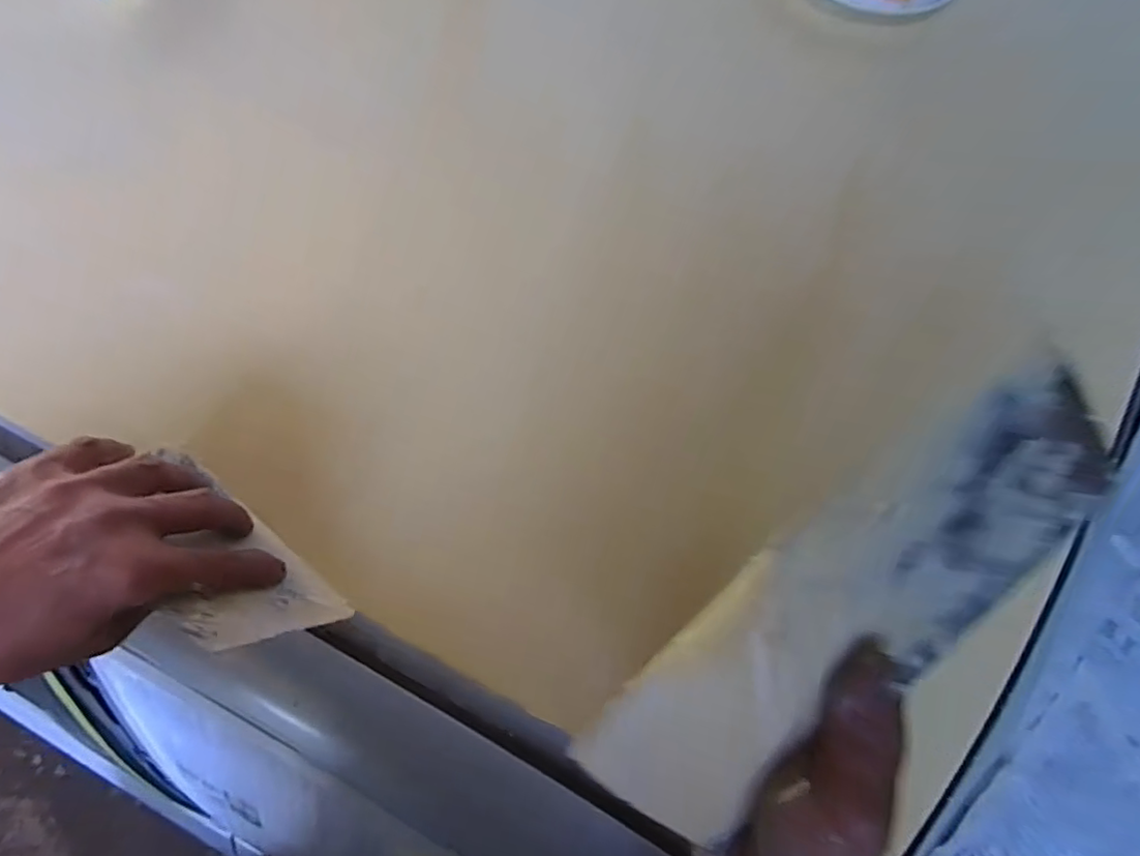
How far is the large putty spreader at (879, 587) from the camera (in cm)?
23.1
